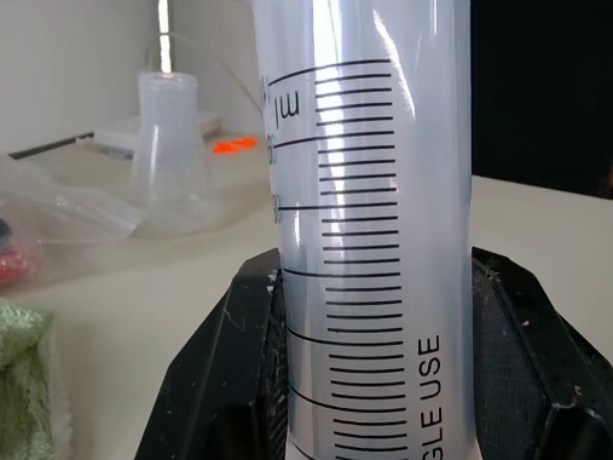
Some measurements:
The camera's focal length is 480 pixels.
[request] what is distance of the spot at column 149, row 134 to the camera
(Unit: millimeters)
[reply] 399 millimeters.
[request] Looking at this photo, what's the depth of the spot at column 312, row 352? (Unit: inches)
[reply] 3.1 inches.
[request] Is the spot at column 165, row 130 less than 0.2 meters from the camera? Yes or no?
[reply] No.
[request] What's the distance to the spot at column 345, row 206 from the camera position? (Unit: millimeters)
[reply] 74 millimeters.
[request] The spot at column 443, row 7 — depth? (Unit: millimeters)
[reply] 70 millimeters.
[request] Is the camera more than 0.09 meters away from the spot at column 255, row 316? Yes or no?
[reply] No.
